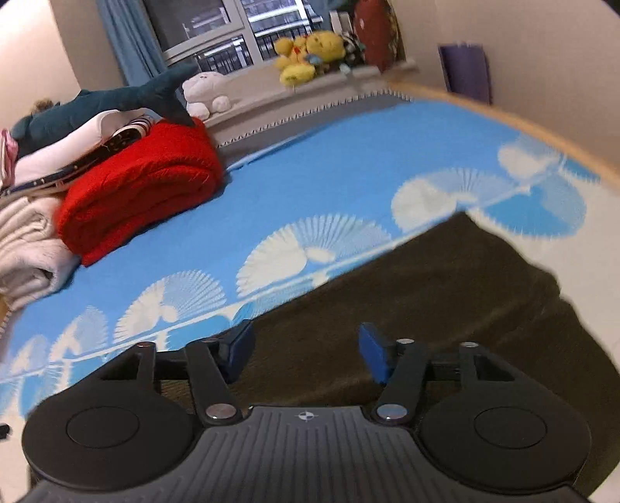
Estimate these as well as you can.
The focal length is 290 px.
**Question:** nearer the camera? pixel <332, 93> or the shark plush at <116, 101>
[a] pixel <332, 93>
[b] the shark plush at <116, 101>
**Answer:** [b]

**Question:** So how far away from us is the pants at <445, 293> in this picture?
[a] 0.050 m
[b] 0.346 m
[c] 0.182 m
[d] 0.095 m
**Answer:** [b]

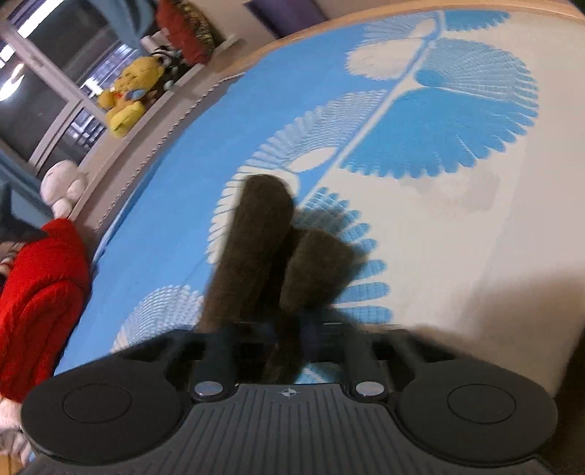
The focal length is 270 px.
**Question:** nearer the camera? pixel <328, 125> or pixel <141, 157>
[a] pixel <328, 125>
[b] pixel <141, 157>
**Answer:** [a]

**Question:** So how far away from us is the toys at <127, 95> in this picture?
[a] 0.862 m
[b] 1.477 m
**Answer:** [a]

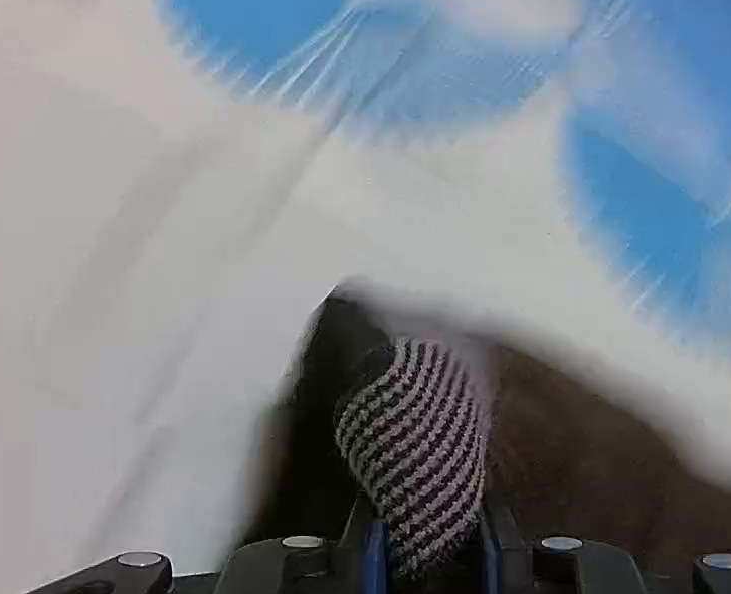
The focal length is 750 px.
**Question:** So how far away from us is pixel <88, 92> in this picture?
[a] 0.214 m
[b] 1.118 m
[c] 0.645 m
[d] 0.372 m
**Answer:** [d]

